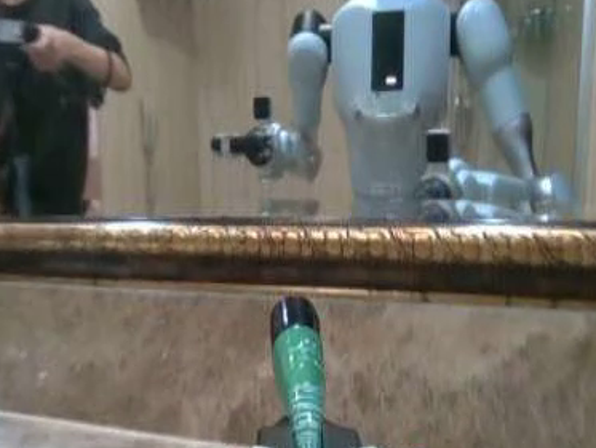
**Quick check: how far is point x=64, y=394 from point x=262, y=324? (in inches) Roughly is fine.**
It comes to 10 in.

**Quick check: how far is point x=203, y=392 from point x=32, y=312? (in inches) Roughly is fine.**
It comes to 9 in.

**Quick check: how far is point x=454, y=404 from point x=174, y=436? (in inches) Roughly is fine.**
It comes to 11 in.

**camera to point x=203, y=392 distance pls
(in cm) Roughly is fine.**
I'd estimate 53 cm.

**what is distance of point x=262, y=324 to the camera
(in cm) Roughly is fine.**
51 cm.

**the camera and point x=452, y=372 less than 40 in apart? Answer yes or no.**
yes

